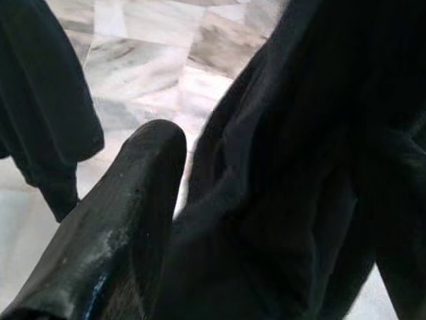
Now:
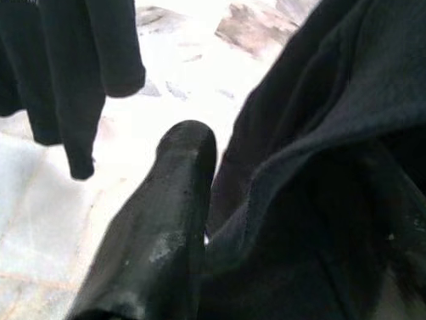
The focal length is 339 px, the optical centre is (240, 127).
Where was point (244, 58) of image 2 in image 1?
[220, 78]
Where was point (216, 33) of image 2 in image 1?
[190, 57]
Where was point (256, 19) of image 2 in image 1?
[227, 38]
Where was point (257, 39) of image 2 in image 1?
[230, 57]
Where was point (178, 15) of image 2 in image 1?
[150, 44]
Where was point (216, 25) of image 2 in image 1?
[188, 49]
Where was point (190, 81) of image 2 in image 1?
[169, 108]
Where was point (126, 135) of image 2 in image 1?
hidden
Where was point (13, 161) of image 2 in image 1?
[0, 214]
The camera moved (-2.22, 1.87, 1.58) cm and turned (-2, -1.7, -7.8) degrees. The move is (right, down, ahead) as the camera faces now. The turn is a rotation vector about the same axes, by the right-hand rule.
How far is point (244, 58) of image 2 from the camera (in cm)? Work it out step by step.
In image 1: (220, 78)
Lens distortion: small
Without the rotation = (220, 78) rotated by (2, 1.7, 7.8) degrees = (238, 64)
Disparity in x = 238 - 244 = -6 px, too small to triangulate
Depth ~ 112.5 cm
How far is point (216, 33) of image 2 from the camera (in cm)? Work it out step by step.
In image 1: (190, 57)
Lens distortion: small
Without the rotation = (190, 57) rotated by (2, 1.7, 7.8) degrees = (211, 39)
Disparity in y = 39 - 33 = 6 px, too small to triangulate
Depth ~ 117.3 cm
